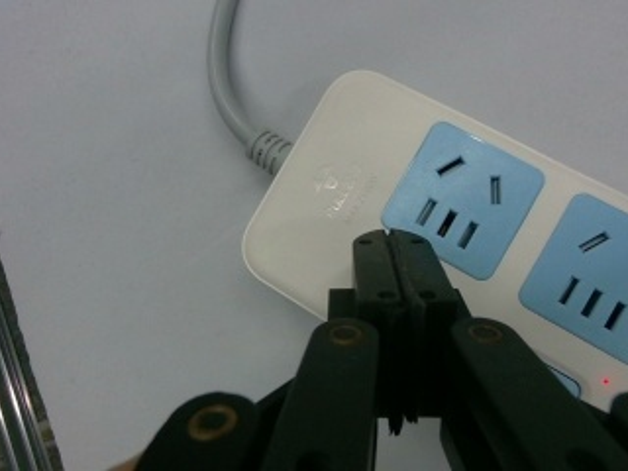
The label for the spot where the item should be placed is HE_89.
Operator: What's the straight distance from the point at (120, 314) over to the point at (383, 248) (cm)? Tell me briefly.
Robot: Straight-line distance, the point at (120, 314) to the point at (383, 248): 12.1cm.
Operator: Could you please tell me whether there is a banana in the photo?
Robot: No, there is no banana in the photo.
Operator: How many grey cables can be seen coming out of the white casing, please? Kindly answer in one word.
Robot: One
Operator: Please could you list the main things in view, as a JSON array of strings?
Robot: ["white and blue power strip", "grey cable", "black gripper", "pale surface"]
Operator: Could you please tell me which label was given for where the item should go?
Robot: HE_89
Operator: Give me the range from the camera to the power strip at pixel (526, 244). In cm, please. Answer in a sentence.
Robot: The camera sees the power strip at pixel (526, 244) at a depth of 10.9cm.
